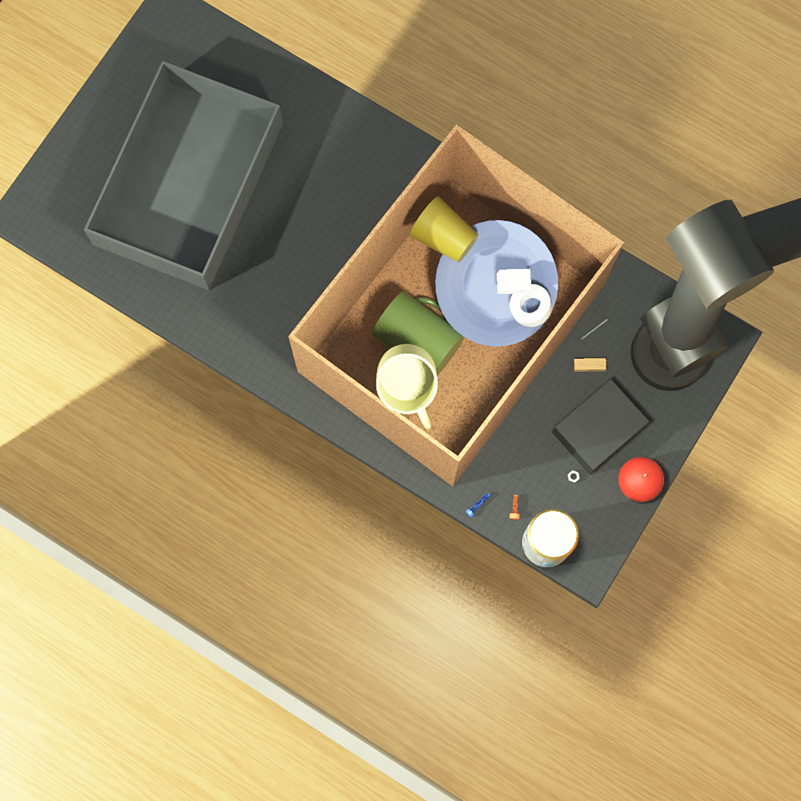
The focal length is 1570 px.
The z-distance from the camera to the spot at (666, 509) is 3.04 metres.
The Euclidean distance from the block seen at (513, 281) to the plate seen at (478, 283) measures 0.09 metres.
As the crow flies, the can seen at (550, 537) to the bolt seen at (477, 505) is 0.15 metres.
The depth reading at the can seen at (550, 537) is 2.27 metres.
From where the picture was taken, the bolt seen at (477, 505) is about 2.39 metres away.
